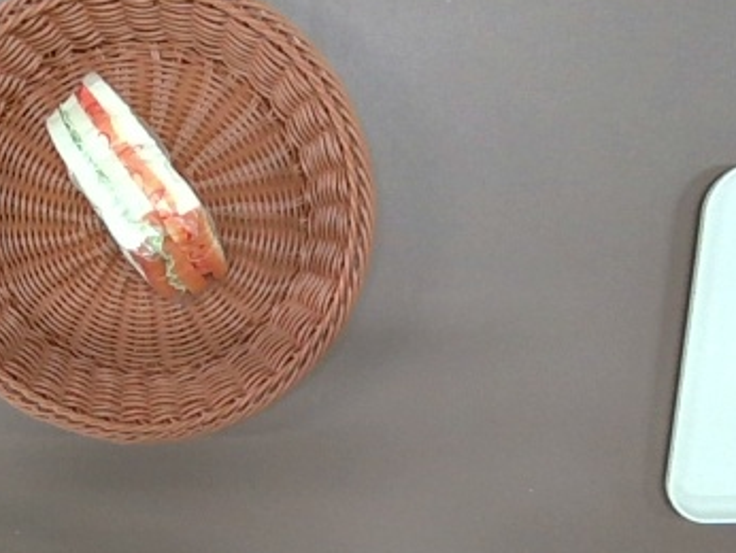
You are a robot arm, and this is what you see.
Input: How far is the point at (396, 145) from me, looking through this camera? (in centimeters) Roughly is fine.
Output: 58 cm.
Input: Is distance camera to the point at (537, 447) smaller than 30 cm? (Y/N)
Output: N.
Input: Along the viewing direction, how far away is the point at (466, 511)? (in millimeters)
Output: 626 mm.
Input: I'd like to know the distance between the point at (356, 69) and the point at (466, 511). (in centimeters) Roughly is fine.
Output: 33 cm.
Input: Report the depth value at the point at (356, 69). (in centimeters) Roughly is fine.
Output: 57 cm.
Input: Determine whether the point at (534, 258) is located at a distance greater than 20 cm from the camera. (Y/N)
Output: Y.
